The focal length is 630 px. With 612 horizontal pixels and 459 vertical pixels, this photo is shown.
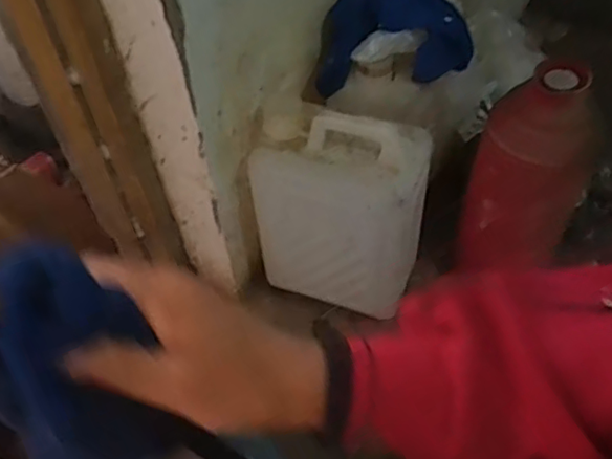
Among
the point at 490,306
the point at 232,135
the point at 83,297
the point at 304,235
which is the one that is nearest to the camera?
the point at 83,297

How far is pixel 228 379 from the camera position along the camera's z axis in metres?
0.261

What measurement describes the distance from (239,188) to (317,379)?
646 mm

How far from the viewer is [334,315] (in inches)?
40.44

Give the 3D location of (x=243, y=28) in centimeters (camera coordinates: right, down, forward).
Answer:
(-7.6, -24.3, 78.1)

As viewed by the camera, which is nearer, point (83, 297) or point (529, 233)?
point (83, 297)

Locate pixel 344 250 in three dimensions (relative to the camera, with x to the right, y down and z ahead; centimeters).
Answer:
(5.5, 3.1, 89.9)

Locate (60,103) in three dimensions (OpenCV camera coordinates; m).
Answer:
(-0.292, -0.149, 0.762)

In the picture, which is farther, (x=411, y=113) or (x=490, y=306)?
(x=411, y=113)

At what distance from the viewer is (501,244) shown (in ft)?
3.033

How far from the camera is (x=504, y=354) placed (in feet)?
0.935

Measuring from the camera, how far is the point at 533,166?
33.43 inches

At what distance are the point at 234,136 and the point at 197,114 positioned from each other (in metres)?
0.095

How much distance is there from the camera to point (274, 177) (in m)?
0.835

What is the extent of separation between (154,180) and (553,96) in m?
0.538

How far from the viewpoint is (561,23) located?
4.781 feet

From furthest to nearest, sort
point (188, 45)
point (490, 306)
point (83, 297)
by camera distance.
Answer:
point (188, 45) > point (490, 306) > point (83, 297)

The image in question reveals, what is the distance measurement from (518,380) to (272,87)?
0.671 m

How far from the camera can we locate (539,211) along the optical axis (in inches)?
34.32

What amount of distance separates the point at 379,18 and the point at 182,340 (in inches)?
30.52

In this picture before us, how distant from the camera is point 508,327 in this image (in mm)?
286

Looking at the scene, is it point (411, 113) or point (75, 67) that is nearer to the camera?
point (75, 67)

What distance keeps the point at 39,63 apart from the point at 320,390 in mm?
596
